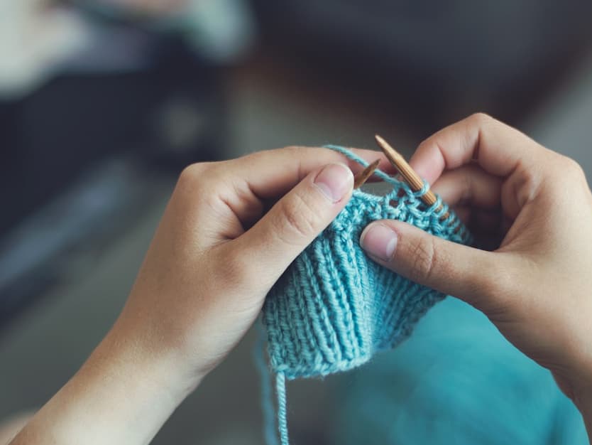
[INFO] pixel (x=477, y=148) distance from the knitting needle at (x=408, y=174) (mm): 56
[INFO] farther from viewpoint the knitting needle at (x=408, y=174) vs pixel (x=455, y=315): pixel (x=455, y=315)
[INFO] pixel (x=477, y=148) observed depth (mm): 501
